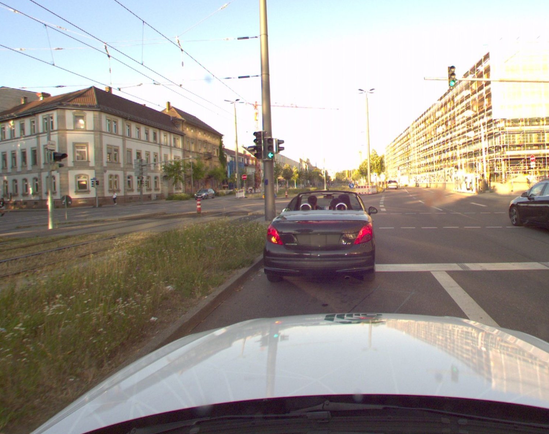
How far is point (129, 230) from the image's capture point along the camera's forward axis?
1396 cm

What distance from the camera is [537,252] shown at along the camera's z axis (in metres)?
6.48

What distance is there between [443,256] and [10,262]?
9025mm

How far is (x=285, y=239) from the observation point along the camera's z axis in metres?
5.23

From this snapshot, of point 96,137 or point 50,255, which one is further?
point 96,137

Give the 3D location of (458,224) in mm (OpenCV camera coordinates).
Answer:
(6376, 294, 11295)

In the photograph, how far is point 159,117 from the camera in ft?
226

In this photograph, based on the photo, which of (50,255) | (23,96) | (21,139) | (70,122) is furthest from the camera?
(23,96)

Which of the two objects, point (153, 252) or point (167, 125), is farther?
point (167, 125)

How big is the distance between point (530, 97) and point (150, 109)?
63.7 metres

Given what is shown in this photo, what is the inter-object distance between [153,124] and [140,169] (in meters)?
14.0

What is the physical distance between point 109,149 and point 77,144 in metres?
3.85

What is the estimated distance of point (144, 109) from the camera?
215 ft

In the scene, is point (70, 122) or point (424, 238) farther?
point (70, 122)

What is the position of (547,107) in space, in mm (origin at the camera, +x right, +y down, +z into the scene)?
(40112, -15698, 43842)

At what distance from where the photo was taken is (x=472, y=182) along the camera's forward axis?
32.6 metres

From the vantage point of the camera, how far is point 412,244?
8.01 meters

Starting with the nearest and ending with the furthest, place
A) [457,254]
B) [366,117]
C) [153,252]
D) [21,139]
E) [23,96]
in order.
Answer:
[457,254]
[153,252]
[366,117]
[21,139]
[23,96]

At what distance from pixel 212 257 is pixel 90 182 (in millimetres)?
47843

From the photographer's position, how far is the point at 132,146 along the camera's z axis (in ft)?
186

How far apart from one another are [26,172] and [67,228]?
1745 inches

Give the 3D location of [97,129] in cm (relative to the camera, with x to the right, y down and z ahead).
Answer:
(-2139, -1106, 4914)

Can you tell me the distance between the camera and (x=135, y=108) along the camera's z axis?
62137 mm
